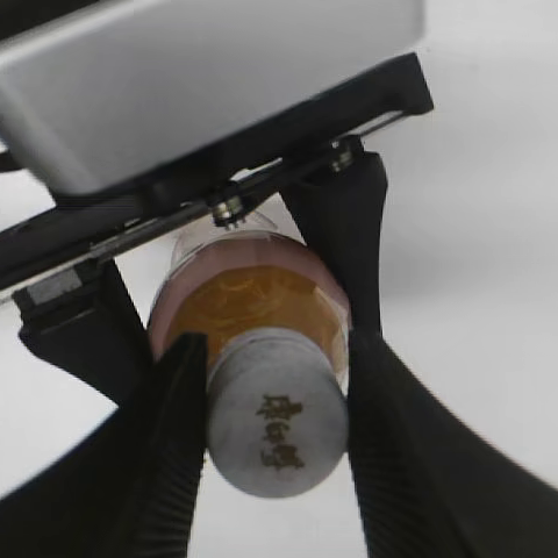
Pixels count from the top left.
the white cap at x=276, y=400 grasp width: 3 cm
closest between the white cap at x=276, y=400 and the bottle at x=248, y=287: the white cap
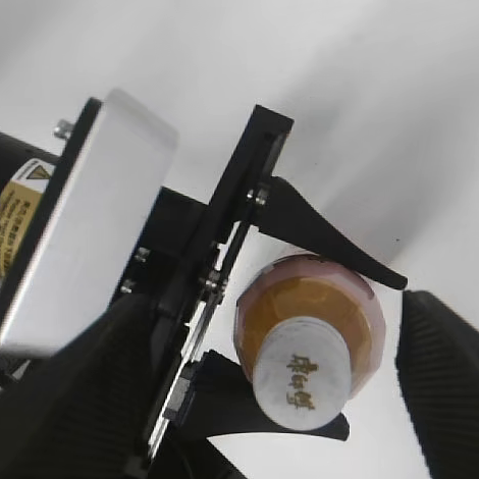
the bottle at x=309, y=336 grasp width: 6 cm
